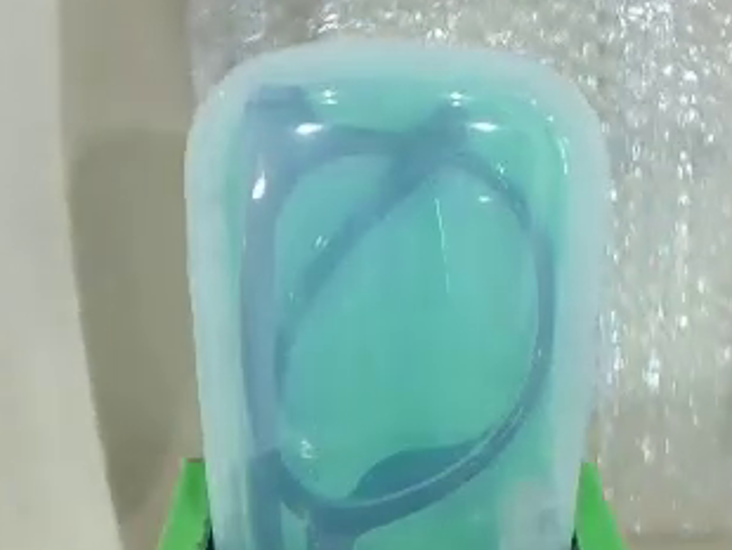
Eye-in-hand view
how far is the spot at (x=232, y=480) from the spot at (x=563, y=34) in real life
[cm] 18.8
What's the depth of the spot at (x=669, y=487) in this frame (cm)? 28.5
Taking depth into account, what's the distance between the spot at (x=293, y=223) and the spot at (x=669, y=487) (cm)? 22.2
